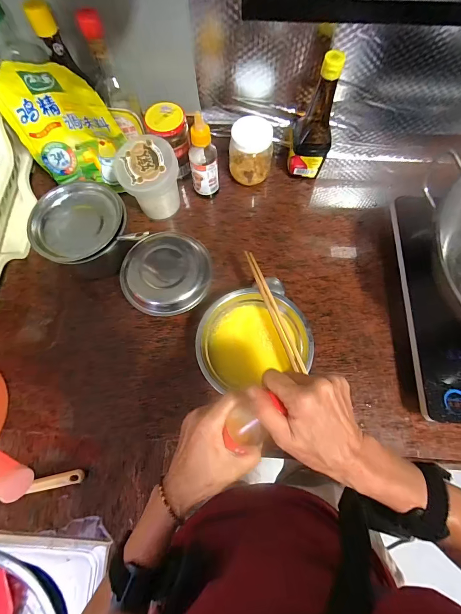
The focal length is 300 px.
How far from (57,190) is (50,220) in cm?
5.1

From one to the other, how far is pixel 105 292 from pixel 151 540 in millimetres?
374

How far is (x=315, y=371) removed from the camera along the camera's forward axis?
0.50 meters

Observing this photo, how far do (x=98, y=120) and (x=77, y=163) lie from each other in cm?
10.8

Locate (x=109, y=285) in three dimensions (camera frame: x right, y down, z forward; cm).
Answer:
(-21.1, -3.8, 53.2)

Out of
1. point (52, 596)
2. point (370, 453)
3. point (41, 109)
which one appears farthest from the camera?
point (41, 109)

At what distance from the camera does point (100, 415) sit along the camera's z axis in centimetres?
48.3

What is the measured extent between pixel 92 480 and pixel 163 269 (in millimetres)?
338

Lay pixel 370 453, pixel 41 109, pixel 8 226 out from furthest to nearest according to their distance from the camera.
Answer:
pixel 8 226, pixel 41 109, pixel 370 453

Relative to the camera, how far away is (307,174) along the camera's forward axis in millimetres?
608

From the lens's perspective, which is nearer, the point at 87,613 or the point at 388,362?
the point at 87,613

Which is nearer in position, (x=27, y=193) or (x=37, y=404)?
(x=37, y=404)

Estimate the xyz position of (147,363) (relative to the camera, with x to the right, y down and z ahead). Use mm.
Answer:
(-137, 95, 506)

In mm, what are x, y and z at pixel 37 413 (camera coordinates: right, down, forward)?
(-309, 170, 488)

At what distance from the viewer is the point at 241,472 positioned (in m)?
0.31

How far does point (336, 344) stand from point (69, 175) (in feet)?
1.89

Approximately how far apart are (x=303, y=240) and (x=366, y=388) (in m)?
0.29

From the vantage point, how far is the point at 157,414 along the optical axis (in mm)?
481

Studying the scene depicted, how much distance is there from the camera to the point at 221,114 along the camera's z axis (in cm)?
57.7

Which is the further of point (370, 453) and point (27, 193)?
point (27, 193)

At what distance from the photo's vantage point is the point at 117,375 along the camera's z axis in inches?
19.71

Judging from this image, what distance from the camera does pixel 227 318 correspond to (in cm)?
49.8

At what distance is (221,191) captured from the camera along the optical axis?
61.7 centimetres
